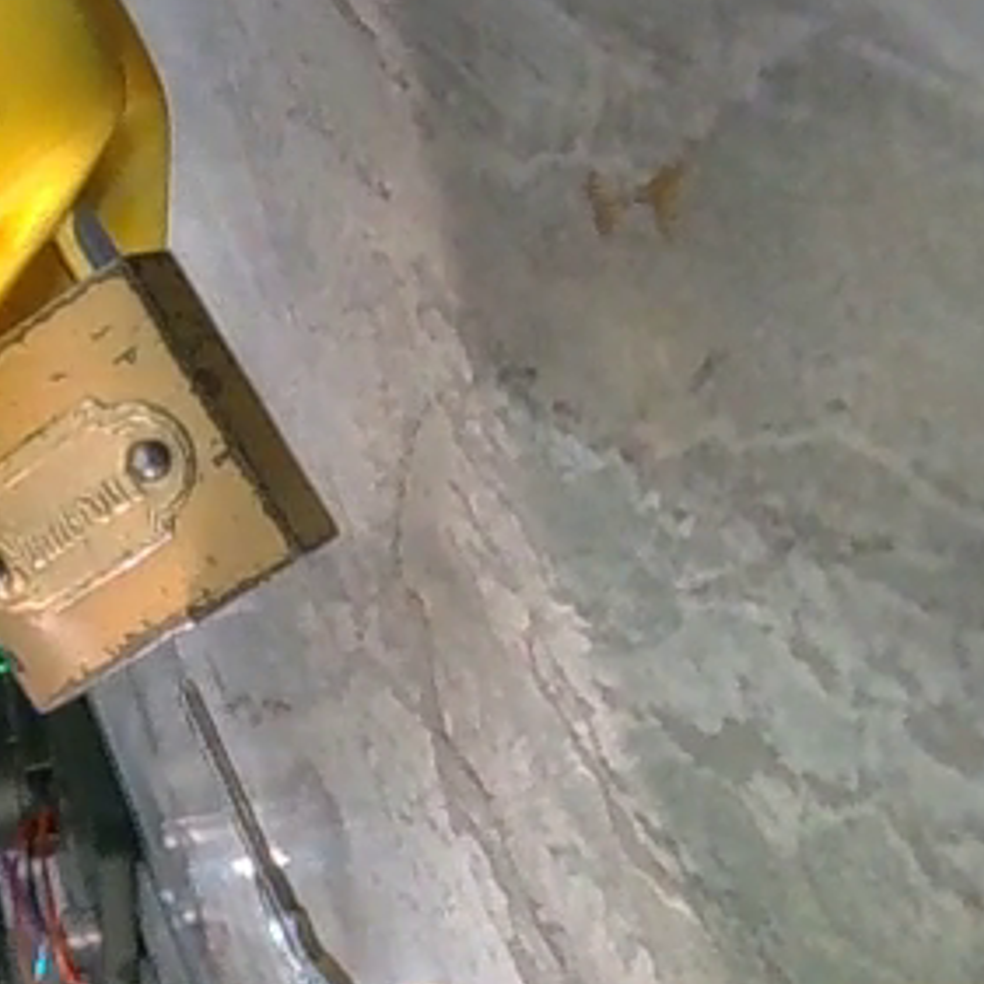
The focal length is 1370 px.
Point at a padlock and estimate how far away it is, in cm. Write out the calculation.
Pixel: (117, 509)
Opposite edges: (11, 330), (188, 620)
Size in pixels = √((188 − 11)² + (620 − 330)²) = 340 px
Real size ≈ 2.5 cm
Depth = focal length × real size / size in pixels = 1370 × 2.5 / 340 = 10.1 cm
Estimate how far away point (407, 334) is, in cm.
12.7
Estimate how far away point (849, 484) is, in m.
0.073
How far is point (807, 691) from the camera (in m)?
0.078
